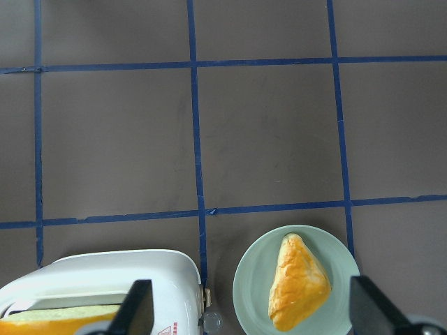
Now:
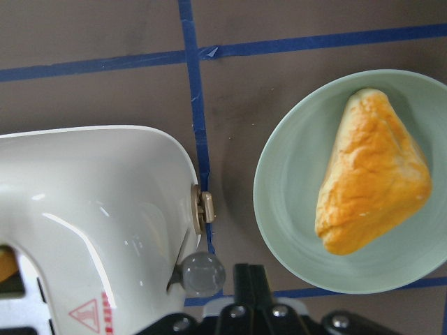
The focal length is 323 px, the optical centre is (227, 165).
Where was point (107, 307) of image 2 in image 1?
[175, 330]
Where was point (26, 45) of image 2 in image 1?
[113, 204]
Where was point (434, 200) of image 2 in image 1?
[336, 297]
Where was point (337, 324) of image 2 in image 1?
on the gripper
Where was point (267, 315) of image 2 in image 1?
on the gripper
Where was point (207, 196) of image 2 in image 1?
[208, 290]
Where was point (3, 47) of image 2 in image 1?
[101, 205]
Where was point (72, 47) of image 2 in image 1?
[139, 206]
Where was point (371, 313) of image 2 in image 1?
out of view
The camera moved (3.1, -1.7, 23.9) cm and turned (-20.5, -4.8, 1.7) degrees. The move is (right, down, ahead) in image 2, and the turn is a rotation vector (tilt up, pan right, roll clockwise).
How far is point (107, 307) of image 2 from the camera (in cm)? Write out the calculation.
Same point in image 1: (175, 330)
Lens distortion: small
Corrected for the turn = (175, 330) rotated by (20.5, 4.8, -1.7) degrees = (209, 202)
Shift in y = 202 − 307 = -105 px
Pixels from centre = 202 − 165 = 37 px
Depth = (focal length × move down − pixels from centre × move ahead) ÷ shift = (323 × (-1.7) − 37 × 23.9) ÷ (-105) = (-549.1 − 884.3) ÷ (-105) = -1433.4 ÷ (-105) = 13.7 cm
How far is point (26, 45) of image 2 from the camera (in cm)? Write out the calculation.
Same point in image 1: (113, 204)
Lens distortion: small
Corrected for the turn = (113, 204) rotated by (20.5, 4.8, -1.7) degrees = (140, 90)
Shift in x = 140 − 26 = 114 px
Pixels from centre = 140 − 227 = -87 px
Depth = (focal length × move right − pixels from centre × move ahead) ÷ shift = (323 × 3.1 − (-87) × 23.9) ÷ 114 = (1001.3 − (-2079.3)) ÷ 114 = 3080.6 ÷ 114 = 27.0 cm
